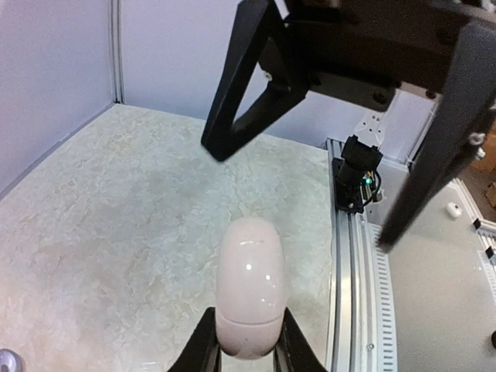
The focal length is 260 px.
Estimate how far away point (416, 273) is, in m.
0.443
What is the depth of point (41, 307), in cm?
29.0
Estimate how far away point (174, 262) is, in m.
0.407
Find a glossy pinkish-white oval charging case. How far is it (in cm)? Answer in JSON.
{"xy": [250, 306], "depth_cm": 6.5}
